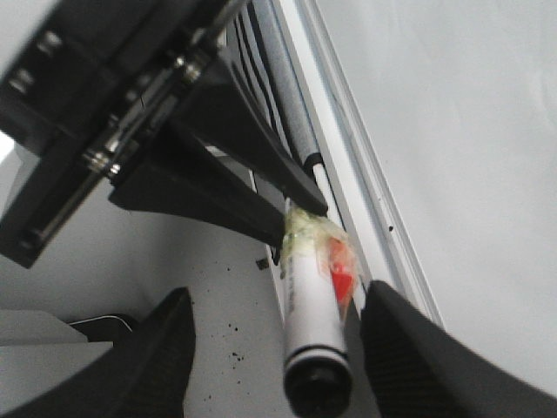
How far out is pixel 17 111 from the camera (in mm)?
126

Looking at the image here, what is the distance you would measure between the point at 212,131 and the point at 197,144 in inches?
0.67

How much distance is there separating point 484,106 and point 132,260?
1054 mm

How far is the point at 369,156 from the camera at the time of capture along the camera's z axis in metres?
0.273

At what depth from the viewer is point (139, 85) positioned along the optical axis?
0.413ft

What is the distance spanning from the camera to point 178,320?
3.69 inches

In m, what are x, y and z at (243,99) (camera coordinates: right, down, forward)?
(-0.013, -0.033, 0.139)

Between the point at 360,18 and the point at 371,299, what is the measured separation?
21.0 cm

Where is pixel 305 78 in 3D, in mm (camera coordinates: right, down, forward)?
(20, -105, 370)

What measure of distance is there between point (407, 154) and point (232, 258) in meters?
0.953

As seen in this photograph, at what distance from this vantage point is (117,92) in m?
0.121

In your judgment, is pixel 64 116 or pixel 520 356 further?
pixel 520 356

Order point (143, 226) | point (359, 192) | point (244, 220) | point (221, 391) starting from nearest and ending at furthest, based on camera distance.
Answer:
point (244, 220) → point (359, 192) → point (221, 391) → point (143, 226)

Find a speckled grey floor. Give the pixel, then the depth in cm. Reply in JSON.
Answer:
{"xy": [227, 340], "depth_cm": 105.1}

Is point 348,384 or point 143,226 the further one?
point 143,226

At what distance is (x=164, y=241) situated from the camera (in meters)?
1.137

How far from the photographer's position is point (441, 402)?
6.8 centimetres

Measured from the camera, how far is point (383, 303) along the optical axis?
0.098 meters
